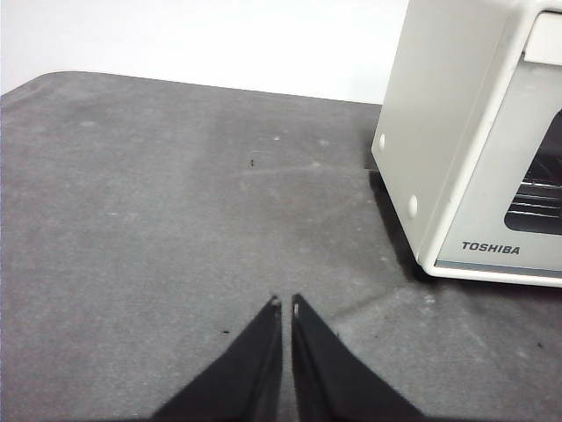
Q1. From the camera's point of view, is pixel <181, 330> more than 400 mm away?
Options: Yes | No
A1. No

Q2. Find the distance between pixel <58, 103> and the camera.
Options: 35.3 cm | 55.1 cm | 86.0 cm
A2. 55.1 cm

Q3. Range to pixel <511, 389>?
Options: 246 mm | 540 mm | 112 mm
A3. 246 mm

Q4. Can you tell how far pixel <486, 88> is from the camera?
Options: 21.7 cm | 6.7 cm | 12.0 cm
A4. 21.7 cm

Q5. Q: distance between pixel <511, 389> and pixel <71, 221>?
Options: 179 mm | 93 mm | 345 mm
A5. 345 mm

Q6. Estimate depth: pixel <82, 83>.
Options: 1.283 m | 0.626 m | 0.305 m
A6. 0.626 m

